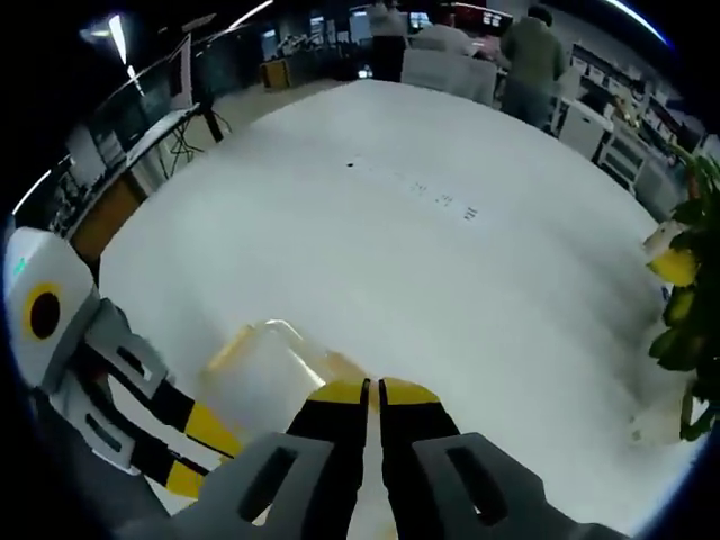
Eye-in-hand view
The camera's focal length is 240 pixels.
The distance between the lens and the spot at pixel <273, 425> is 0.175 metres.
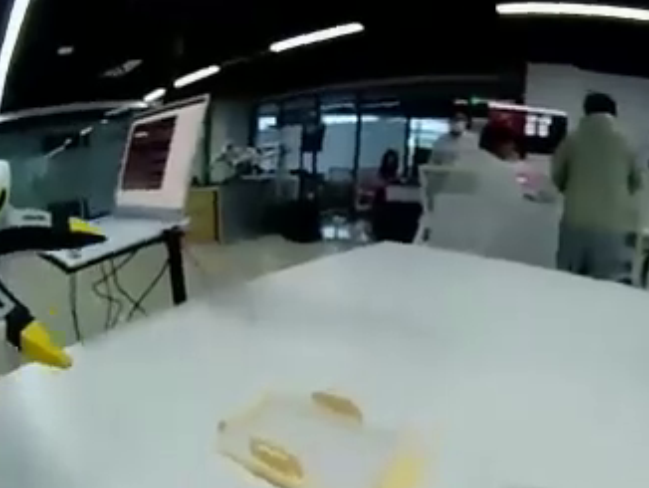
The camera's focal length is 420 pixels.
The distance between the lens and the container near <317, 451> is 0.348 metres.
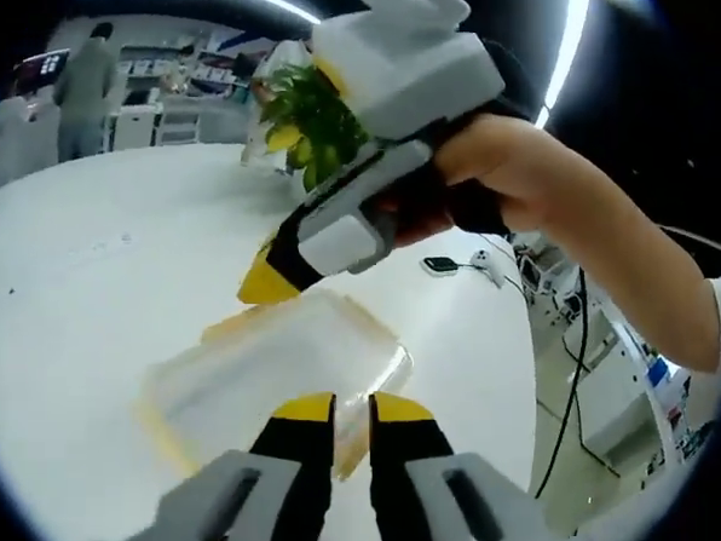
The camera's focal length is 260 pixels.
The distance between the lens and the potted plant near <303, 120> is 0.364 metres.
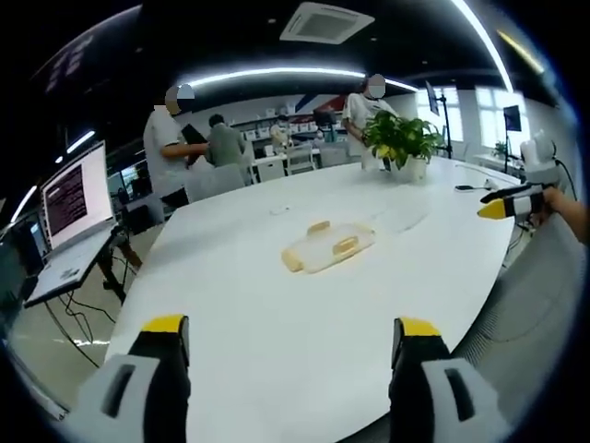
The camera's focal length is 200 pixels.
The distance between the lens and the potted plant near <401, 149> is 0.663 metres.
